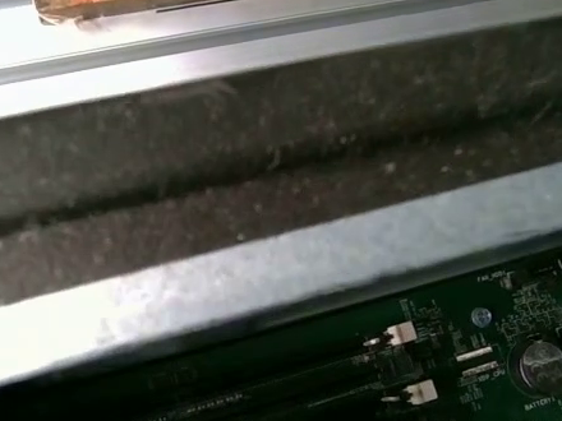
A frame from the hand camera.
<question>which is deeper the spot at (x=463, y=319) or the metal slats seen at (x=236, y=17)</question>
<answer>The metal slats seen at (x=236, y=17)</answer>
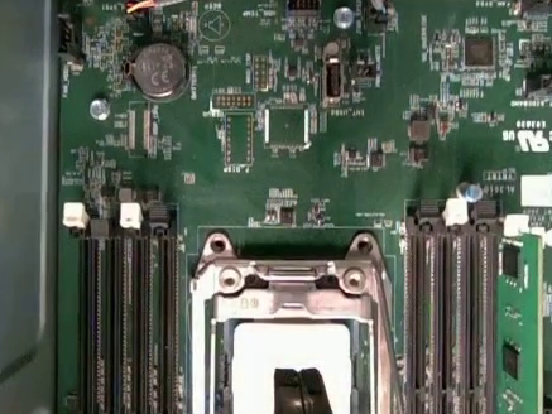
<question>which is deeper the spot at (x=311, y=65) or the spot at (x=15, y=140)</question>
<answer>The spot at (x=311, y=65)</answer>
